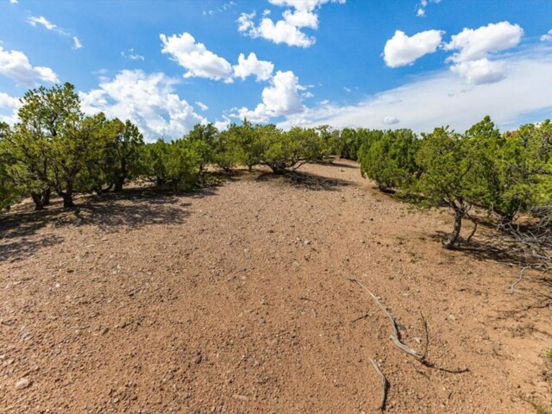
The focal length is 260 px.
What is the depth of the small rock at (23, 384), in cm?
376.5
